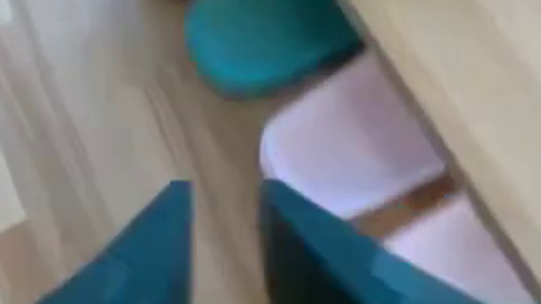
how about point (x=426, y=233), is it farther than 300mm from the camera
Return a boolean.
True
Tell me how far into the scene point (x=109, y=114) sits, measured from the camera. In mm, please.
About 360mm from the camera.
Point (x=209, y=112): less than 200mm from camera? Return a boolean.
False
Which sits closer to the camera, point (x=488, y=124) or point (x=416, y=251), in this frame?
Looks like point (x=488, y=124).
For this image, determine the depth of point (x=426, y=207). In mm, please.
Looks like 357mm.
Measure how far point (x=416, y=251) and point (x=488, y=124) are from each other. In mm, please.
Just about 150mm.
